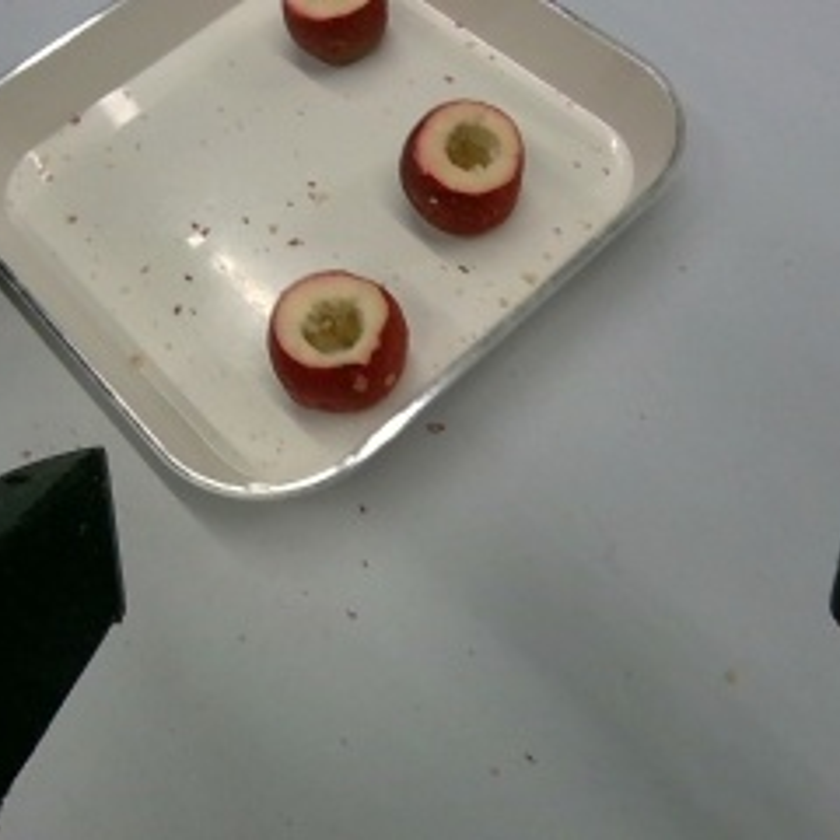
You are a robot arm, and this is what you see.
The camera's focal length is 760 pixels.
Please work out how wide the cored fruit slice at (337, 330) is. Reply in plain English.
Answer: The real width of the cored fruit slice at (337, 330) is roughly 2.9 centimetres.
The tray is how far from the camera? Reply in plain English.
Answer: The camera is separated from the tray by 20.8 centimetres.
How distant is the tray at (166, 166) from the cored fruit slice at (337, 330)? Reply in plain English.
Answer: The straight-line distance between the cored fruit slice at (337, 330) and the tray at (166, 166) is 8.3 centimetres.
